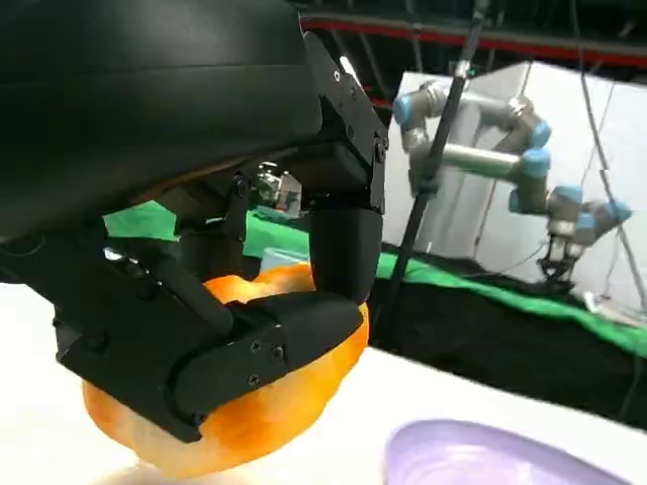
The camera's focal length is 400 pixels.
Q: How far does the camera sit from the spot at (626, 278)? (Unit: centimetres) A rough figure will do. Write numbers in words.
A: One hundred seventy centimetres.
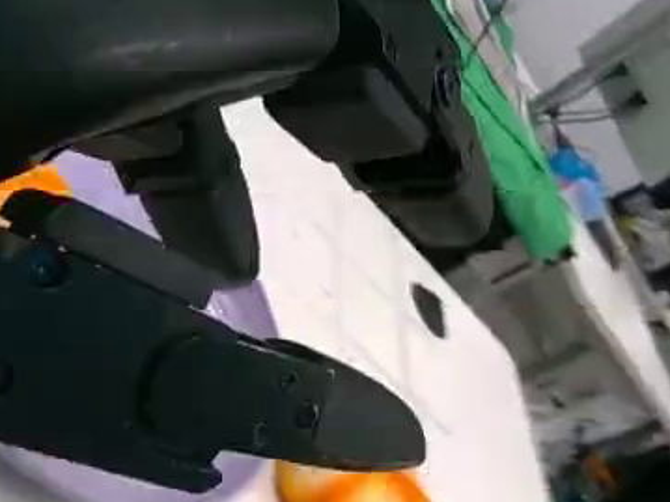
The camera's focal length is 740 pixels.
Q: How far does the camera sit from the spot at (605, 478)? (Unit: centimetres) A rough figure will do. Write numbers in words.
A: Two hundred forty-eight centimetres.
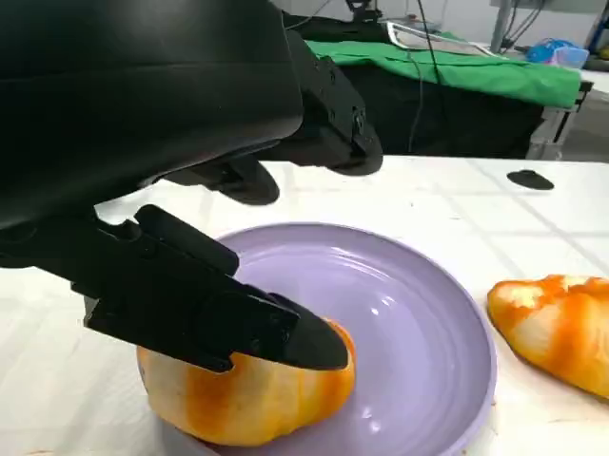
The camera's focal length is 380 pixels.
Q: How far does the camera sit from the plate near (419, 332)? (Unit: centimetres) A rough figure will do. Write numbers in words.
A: Twenty-four centimetres.
